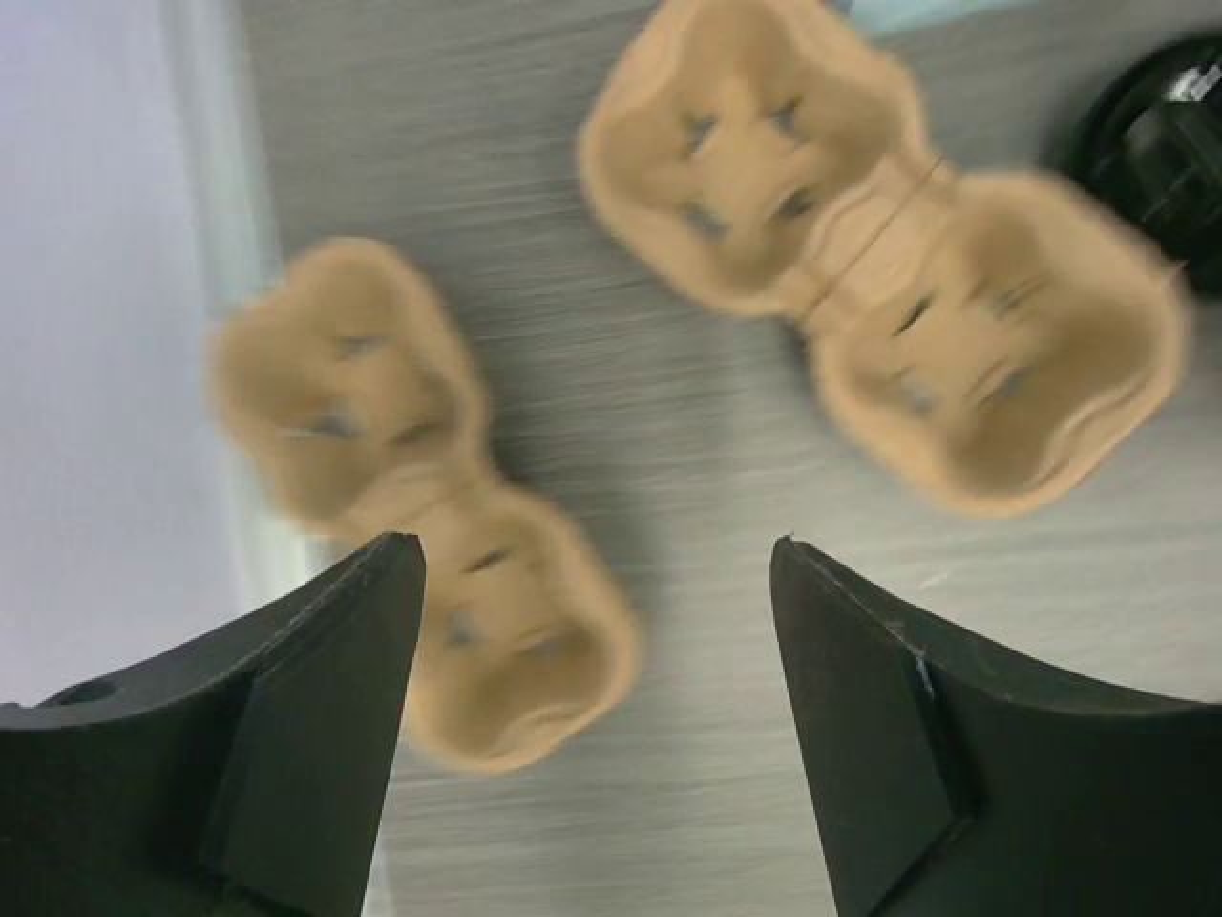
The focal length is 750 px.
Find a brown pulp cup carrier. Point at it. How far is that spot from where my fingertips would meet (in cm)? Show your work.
Where the fingertips would meet: pixel (595, 554), depth ≈ 14.9 cm
Brown pulp cup carrier: pixel (350, 392), depth ≈ 33.2 cm
Forward = object depth - fingertip depth = 33.2 - 14.9 = 18.3 cm
Right of the fingertips ≈ -11.3 cm
Down from the fingertips ≈ -4.9 cm
Distance = √(forward² + right² + down²) = √(18.3² + (-11.3)² + (-4.9)²) = 22.1 cm
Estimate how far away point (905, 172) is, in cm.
24.9
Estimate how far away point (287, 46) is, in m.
0.32
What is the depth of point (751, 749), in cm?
32.5
